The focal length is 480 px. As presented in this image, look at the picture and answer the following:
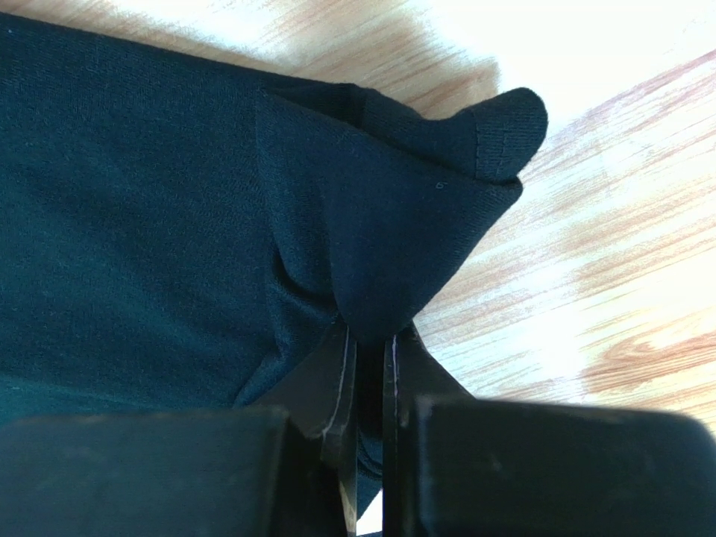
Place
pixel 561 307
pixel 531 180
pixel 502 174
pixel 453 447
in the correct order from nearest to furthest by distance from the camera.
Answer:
pixel 453 447, pixel 502 174, pixel 531 180, pixel 561 307

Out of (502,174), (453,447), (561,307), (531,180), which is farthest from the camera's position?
(561,307)

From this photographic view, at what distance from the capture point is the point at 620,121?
12.5 centimetres

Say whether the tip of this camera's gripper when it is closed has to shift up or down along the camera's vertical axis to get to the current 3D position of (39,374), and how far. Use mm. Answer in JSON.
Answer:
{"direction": "down", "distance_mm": 23}

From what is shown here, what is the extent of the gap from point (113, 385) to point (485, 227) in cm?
14.7

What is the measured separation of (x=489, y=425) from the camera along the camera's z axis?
0.108ft

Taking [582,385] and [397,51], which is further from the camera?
[582,385]

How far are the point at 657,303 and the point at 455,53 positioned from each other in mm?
107

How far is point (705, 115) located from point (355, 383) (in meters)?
0.12

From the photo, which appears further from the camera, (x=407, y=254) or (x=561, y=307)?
(x=561, y=307)

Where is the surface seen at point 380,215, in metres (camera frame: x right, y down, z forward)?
(0.006, -0.013, 0.118)

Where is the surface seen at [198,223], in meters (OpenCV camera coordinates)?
(-0.047, -0.013, 0.144)

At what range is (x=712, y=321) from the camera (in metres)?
0.16

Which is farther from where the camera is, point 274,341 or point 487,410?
point 274,341

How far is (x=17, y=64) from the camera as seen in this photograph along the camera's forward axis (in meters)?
0.12

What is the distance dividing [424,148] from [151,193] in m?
0.08

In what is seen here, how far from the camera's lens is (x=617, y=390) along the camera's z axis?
0.18 metres

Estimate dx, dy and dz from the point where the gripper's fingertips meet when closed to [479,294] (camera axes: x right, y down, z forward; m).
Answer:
(0.037, -0.008, 0.009)

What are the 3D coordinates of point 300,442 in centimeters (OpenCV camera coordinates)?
(-0.5, 1.5, 4.3)

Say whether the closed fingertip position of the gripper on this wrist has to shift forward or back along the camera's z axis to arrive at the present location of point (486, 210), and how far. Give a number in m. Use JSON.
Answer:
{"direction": "back", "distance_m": 0.038}

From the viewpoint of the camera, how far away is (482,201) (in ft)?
0.36

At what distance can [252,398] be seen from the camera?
17.7 cm

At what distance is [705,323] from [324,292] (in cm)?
13.0

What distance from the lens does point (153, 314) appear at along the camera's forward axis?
6.39 inches

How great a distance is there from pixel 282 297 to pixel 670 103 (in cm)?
12.0

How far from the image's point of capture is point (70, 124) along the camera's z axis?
130 mm

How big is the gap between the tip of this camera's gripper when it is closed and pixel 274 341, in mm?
36
